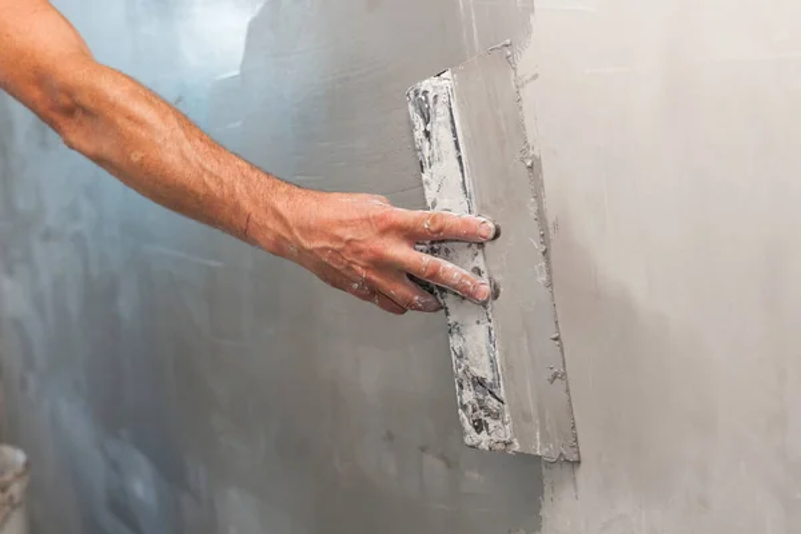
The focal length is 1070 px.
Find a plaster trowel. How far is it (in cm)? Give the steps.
Pixel: (519, 259)
Edges: (467, 63), (527, 451)
Apparent size = √((527 − 467)² + (451 − 63)²) = 393 px
True size ≈ 33.0 cm
Distance = focal length × true size / apparent size = 1070 × 33.0 / 393 = 89.8 cm
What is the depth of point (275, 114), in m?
1.171
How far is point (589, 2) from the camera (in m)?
0.856
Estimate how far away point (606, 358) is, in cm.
89.3
